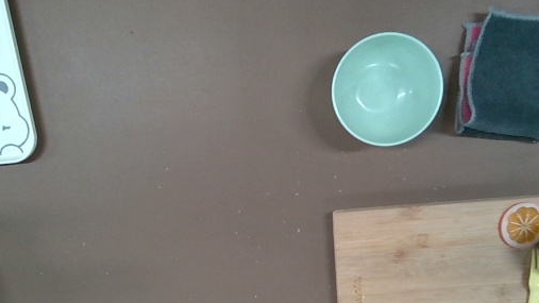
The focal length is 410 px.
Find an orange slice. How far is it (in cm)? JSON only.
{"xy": [524, 219], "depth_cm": 49.8}
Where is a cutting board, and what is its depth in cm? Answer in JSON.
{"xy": [430, 282], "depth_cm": 52.5}
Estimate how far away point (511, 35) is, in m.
0.458
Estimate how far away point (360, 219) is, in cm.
51.3
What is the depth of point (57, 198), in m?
0.540
